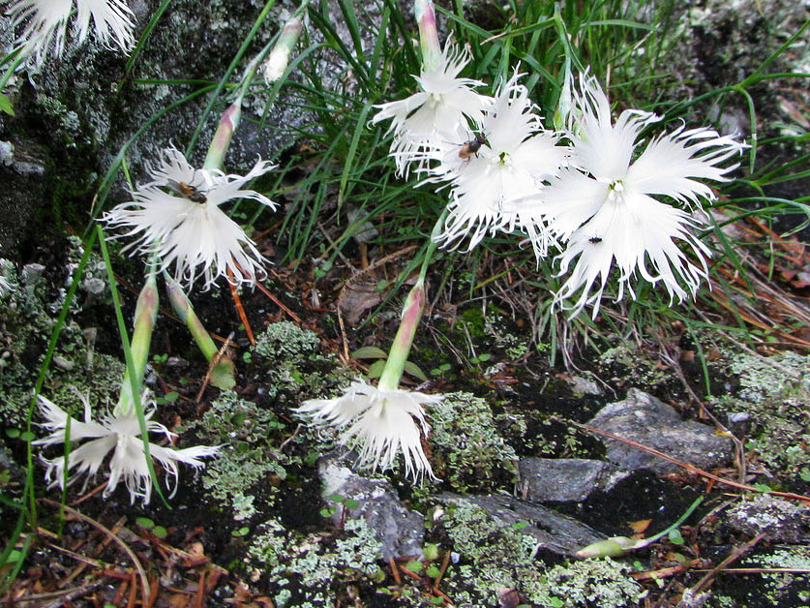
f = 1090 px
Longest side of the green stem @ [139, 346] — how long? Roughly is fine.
23 mm

